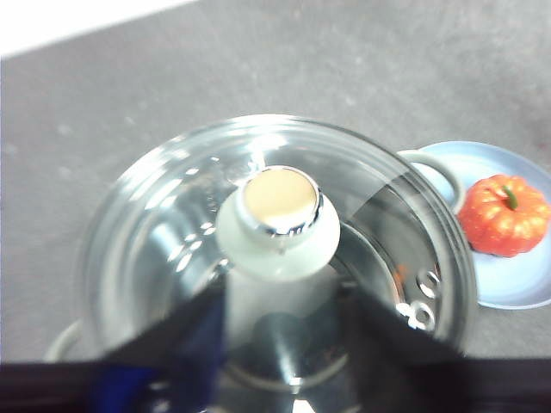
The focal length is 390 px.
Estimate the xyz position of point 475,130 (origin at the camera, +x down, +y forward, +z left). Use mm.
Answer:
(-99, 506, -249)

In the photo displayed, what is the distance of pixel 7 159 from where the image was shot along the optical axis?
48.1 cm

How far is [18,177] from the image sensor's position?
0.465 metres

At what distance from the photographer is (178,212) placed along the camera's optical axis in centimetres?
30.1

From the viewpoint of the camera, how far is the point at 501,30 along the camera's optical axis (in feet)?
2.053

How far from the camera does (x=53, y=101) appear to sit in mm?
538

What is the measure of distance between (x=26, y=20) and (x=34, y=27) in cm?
1.5

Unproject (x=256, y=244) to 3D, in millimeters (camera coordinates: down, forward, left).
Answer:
(21, 215, 14)

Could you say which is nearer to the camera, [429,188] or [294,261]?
[294,261]

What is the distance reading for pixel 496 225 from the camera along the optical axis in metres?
0.371

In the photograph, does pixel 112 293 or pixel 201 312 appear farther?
pixel 112 293

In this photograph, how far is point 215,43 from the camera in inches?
23.89

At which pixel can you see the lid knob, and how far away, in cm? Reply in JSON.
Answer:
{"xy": [281, 211], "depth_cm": 20.3}

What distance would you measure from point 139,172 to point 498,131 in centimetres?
44.6

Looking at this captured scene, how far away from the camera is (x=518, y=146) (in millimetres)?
489

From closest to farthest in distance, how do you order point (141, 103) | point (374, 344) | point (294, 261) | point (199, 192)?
1. point (374, 344)
2. point (294, 261)
3. point (199, 192)
4. point (141, 103)

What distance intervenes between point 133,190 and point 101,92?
34.2cm

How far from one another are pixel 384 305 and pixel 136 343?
0.062 meters
